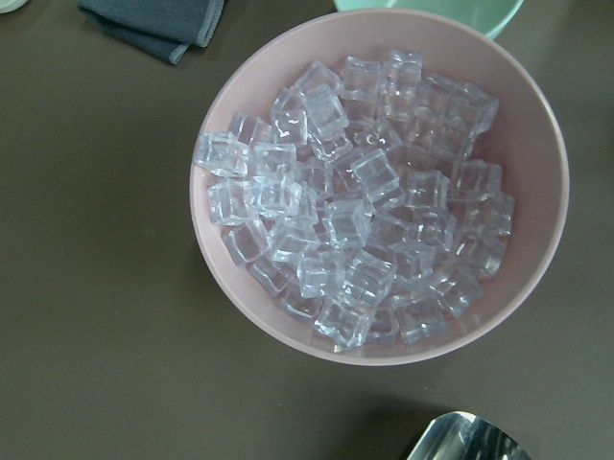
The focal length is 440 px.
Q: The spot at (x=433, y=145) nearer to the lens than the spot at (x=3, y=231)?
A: Yep
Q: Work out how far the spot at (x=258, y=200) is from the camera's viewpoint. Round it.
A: Roughly 0.27m from the viewpoint.
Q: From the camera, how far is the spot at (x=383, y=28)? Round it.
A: The spot at (x=383, y=28) sits about 0.27m away.
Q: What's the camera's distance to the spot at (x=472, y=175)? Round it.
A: It's roughly 0.28m from the lens.
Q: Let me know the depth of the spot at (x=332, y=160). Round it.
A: The spot at (x=332, y=160) sits about 0.29m away.
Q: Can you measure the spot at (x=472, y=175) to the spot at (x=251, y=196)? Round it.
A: They're about 0.14m apart.
